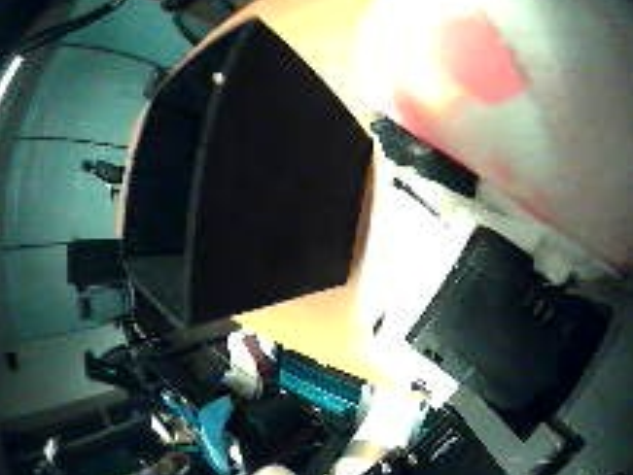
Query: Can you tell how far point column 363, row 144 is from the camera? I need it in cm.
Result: 34.2 centimeters.
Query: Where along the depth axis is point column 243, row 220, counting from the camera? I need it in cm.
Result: 18.4 centimeters.
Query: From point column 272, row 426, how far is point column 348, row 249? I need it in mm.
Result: 548 millimeters.
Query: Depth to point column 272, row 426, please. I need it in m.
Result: 0.470 meters.
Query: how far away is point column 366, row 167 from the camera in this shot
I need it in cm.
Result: 36.7 centimeters.
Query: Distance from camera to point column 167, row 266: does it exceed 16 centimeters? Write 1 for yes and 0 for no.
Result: 1
